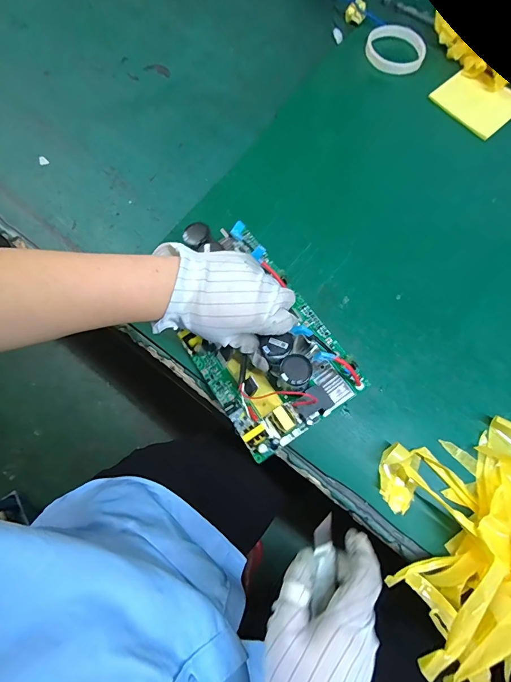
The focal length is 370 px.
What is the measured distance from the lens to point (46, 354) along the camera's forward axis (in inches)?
45.49

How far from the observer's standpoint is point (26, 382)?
113.1 cm

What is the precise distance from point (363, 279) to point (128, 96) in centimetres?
43.2

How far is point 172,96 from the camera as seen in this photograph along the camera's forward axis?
53.6 centimetres

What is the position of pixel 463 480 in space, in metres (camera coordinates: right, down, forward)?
(0.220, 0.147, 0.386)

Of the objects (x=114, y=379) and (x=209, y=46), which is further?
(x=114, y=379)

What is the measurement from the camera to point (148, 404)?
3.667 ft

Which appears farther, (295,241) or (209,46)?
(209,46)

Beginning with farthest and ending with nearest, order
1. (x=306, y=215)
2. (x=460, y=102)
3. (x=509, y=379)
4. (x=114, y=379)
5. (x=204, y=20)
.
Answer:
1. (x=114, y=379)
2. (x=204, y=20)
3. (x=460, y=102)
4. (x=306, y=215)
5. (x=509, y=379)

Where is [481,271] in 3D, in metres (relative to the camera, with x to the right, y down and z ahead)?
(0.286, -0.088, 0.464)

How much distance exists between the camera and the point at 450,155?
0.52 meters

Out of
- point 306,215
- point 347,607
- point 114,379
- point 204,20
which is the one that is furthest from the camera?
point 114,379

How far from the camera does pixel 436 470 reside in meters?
0.38

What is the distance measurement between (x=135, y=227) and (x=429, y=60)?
512 mm

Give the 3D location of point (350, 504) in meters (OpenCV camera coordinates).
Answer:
(0.096, 0.166, 0.370)

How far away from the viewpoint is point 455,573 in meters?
0.34

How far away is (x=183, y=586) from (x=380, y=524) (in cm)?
19.5

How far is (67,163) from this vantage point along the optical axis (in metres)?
0.49

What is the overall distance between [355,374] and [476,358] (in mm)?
159

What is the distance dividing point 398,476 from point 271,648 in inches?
7.89

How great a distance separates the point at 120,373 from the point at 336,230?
0.90 m

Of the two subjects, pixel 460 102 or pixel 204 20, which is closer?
pixel 460 102

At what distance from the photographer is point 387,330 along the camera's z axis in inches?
16.88
